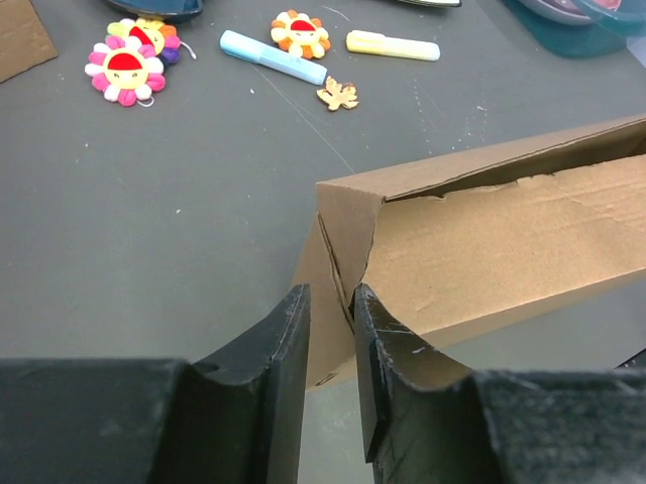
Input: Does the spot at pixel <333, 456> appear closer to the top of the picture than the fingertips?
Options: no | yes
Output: no
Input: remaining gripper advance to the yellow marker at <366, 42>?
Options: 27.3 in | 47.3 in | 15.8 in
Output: 15.8 in
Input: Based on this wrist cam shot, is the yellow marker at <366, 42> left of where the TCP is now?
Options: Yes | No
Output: No
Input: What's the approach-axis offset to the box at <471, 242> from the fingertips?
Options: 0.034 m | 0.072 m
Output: 0.034 m
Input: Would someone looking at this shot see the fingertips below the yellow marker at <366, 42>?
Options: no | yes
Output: yes
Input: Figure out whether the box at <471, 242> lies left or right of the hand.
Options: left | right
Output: right
